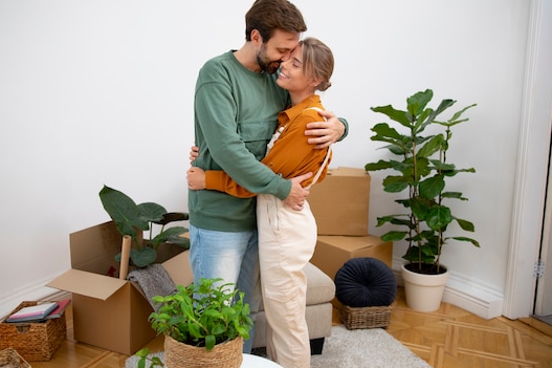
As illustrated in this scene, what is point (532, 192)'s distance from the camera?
277cm

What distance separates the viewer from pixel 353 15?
10.8 feet

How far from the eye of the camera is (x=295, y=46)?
154 centimetres

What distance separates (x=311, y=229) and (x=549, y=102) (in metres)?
1.87

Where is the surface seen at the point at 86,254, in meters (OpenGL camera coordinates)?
(-1.02, -0.38, -2.46)

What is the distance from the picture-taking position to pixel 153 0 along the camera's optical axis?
9.67 ft

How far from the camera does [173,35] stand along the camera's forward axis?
3046mm

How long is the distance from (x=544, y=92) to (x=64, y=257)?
299 cm

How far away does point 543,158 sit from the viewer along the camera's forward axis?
2.75 m

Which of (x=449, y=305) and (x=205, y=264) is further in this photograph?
(x=449, y=305)

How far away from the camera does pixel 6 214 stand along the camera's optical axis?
2.50m

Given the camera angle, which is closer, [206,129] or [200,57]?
[206,129]

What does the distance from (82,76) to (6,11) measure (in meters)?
0.52

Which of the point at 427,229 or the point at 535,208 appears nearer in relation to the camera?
the point at 535,208

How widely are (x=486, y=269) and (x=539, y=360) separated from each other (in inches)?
27.1

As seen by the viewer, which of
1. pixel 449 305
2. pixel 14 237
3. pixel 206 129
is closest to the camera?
pixel 206 129

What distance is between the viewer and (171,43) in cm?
305

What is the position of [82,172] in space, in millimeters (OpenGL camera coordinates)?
(-1205, 72, -2851)

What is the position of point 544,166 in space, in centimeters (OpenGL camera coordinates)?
(154, 10, -276)

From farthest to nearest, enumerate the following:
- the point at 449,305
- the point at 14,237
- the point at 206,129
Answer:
1. the point at 449,305
2. the point at 14,237
3. the point at 206,129

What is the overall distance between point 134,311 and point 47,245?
2.77ft

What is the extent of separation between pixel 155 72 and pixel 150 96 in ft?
0.53

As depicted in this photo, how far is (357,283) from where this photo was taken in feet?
8.76
